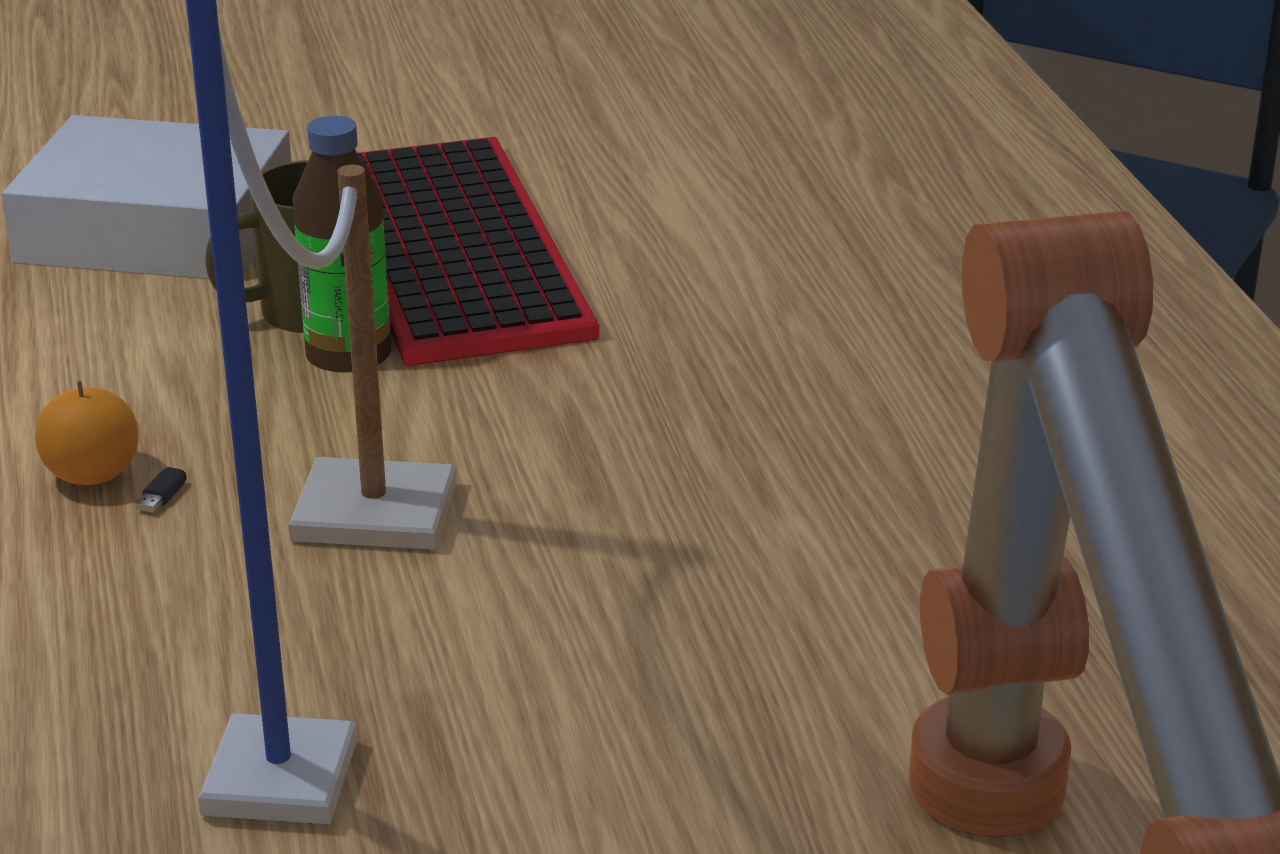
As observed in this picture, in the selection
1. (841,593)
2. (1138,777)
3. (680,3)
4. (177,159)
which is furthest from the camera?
(680,3)

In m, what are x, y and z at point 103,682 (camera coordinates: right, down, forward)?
(-0.282, 0.134, 1.253)

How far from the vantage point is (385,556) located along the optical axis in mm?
1351

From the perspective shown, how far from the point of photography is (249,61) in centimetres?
195.6

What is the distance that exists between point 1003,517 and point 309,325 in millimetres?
601

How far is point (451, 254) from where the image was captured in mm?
1629

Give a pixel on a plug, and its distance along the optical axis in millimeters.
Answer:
(161, 489), 1393 millimeters

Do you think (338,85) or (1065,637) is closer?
(1065,637)

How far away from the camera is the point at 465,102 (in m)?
1.886

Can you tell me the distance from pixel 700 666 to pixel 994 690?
0.198m

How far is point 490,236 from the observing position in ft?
5.419

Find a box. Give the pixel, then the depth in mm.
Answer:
(125, 197), 1619 mm

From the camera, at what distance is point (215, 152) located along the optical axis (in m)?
1.000

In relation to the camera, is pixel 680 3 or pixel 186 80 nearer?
pixel 186 80

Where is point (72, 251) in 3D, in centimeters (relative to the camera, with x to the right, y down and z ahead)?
(-39.1, -12.1, 164.1)

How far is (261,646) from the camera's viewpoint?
1.136 meters

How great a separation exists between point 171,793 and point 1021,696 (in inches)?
16.47

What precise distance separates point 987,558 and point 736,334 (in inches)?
20.18

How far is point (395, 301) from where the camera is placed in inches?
62.14
